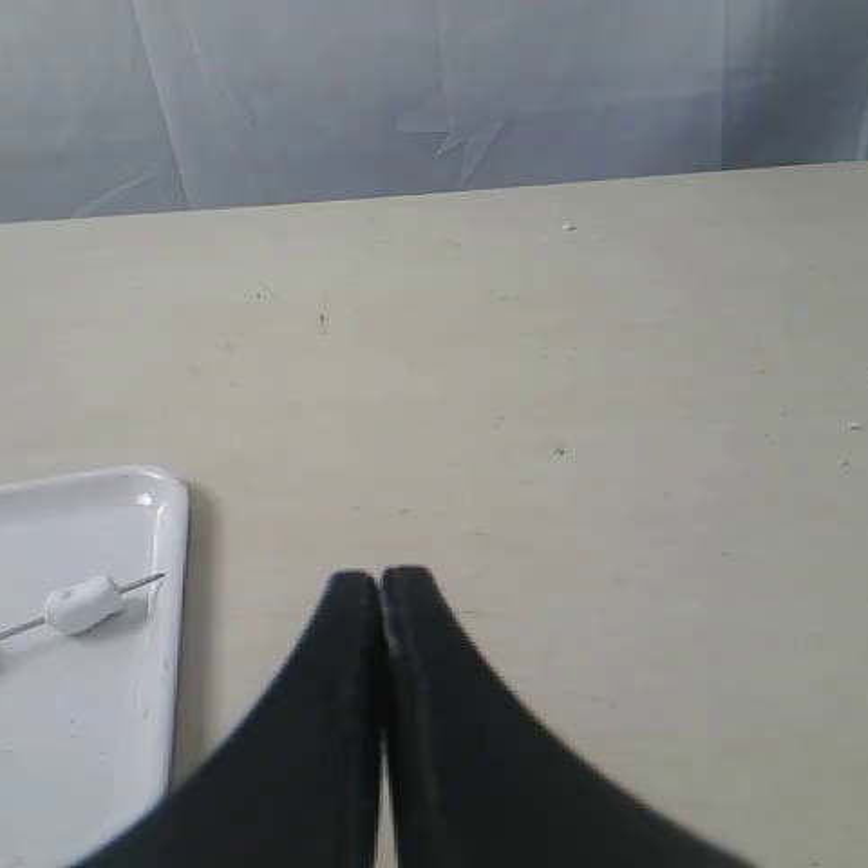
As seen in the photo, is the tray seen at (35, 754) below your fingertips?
Yes.
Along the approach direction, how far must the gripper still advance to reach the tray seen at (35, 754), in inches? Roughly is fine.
Approx. 6 in.
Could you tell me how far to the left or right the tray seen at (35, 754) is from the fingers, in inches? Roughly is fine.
5 in to the left.
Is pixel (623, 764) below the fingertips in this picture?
Yes.
